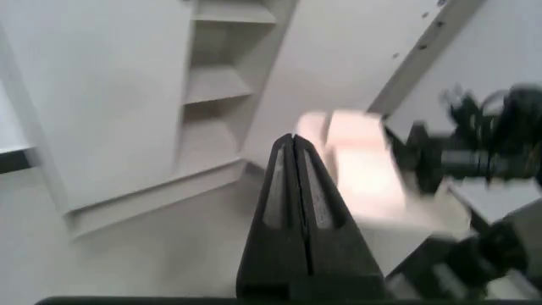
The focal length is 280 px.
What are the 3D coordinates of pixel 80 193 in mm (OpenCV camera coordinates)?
(-345, 69, 496)

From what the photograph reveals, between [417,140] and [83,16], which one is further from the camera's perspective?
[417,140]

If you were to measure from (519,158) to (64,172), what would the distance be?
0.671 meters

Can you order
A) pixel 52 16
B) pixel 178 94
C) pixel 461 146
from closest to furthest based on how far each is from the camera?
pixel 52 16
pixel 461 146
pixel 178 94

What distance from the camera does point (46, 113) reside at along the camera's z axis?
36.9cm

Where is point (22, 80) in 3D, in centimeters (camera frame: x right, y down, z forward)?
(-29.9, -9.1, 32.8)

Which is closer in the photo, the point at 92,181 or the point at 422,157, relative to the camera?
the point at 422,157

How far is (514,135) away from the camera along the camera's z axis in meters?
0.341

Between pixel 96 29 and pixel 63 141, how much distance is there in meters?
0.178

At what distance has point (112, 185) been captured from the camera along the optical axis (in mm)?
536

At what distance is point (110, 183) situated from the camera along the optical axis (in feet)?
1.734

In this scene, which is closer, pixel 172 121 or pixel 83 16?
pixel 83 16

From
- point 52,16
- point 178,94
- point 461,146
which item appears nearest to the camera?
point 52,16

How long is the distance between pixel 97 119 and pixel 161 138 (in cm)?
13.1

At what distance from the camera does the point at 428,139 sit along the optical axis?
1.315 feet

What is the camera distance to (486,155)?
36.9 centimetres

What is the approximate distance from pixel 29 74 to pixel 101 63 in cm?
8.0

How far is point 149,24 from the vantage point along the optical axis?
386 mm

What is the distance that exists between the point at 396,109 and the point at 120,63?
144.9 cm

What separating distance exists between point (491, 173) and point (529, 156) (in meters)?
0.045

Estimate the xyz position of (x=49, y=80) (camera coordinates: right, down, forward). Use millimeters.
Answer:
(-281, -96, 347)

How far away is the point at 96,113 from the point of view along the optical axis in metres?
0.416

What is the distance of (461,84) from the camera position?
1.246m
